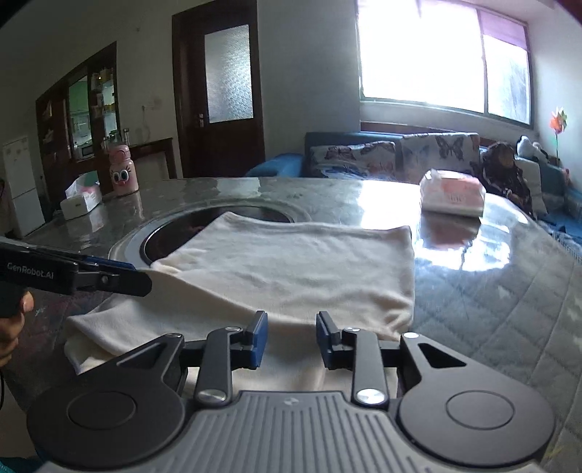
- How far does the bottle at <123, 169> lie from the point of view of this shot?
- 650 mm
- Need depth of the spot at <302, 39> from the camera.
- 1623 mm
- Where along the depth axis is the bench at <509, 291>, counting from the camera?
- 216 mm
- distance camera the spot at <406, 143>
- 1627 mm
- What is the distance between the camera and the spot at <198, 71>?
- 2096 mm
